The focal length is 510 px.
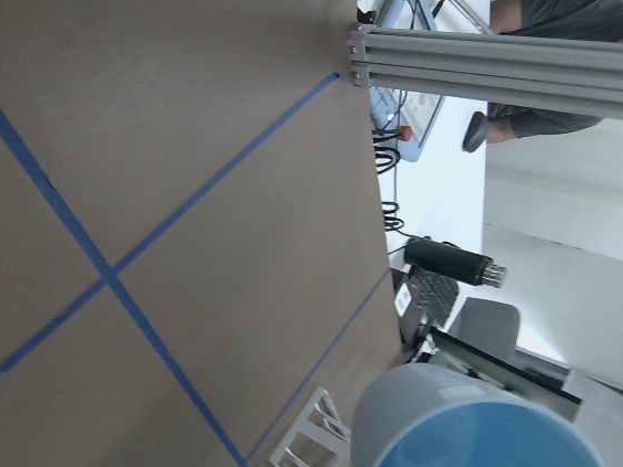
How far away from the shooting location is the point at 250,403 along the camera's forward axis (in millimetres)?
710

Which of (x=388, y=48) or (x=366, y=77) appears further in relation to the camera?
(x=366, y=77)

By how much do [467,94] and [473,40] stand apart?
0.178 feet

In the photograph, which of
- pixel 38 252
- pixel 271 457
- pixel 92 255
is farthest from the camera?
pixel 271 457

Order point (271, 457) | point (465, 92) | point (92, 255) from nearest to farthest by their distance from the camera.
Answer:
point (92, 255)
point (465, 92)
point (271, 457)

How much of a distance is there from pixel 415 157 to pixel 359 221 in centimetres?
56.8

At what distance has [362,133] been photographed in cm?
74.1

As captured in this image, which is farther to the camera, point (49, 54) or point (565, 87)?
point (565, 87)

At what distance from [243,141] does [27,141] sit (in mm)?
231

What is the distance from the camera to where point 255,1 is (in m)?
0.493

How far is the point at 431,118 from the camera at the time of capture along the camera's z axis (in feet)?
4.303

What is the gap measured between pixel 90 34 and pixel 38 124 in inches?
2.87

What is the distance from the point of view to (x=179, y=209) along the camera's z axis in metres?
0.499

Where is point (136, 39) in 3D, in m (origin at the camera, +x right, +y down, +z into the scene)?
(-0.134, -0.149, 0.399)

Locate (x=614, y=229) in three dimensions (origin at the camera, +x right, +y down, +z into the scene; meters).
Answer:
(1.378, -0.020, 2.307)

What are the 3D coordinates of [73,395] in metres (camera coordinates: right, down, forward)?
(-0.211, 0.144, 0.457)

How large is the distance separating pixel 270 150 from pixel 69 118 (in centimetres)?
24.9

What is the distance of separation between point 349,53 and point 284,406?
53.0cm

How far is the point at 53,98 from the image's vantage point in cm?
35.9

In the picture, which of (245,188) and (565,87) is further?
(245,188)

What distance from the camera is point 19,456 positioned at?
1.437 feet

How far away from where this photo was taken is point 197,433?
622 mm

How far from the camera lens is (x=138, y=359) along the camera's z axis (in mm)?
507
